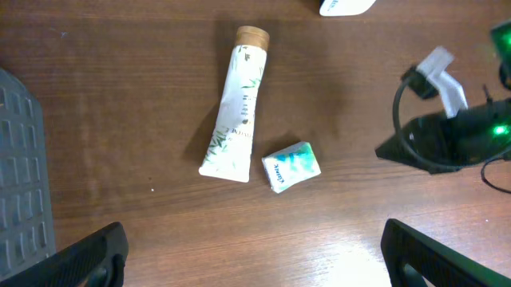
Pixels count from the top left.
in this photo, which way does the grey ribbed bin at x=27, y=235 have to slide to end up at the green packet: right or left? right
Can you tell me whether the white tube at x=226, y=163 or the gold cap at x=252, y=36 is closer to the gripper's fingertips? white tube
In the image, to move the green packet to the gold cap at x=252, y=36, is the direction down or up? up
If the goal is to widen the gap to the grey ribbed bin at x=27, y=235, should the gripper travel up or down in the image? up
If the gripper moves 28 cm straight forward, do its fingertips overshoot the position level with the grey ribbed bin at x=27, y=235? Yes.
